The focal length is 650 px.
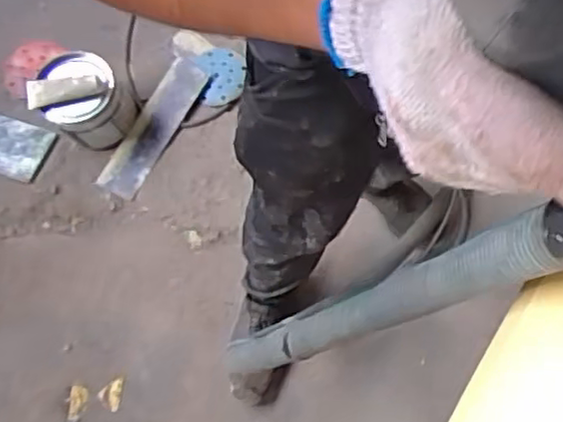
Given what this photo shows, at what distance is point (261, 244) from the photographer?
858 mm

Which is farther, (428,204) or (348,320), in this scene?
(428,204)

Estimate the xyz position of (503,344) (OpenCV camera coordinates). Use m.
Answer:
(0.131, 0.079, 0.372)

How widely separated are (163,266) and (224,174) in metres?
0.189

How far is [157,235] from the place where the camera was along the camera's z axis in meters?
1.200

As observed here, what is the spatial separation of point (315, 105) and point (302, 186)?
0.132 metres

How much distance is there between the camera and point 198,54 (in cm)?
126.4

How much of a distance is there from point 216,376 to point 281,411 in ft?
0.393

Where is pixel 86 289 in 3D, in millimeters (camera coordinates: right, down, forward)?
(-306, 122, 1141)

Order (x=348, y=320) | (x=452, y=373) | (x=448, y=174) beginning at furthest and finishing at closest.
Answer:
(x=452, y=373), (x=348, y=320), (x=448, y=174)

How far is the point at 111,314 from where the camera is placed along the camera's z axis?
1.135m

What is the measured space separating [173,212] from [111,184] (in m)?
0.123

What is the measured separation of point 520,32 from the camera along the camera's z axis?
13.2 cm

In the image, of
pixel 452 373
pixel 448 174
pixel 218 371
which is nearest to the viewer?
pixel 448 174

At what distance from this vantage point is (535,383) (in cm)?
33.9

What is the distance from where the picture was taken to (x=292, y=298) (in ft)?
3.368

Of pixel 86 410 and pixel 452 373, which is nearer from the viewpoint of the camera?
pixel 452 373

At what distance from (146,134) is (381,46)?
1045 mm

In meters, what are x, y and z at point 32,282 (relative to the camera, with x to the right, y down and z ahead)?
(-0.400, 0.112, 1.179)

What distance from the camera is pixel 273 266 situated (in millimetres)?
891

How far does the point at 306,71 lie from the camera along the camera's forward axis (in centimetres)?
50.5

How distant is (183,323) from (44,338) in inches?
8.17
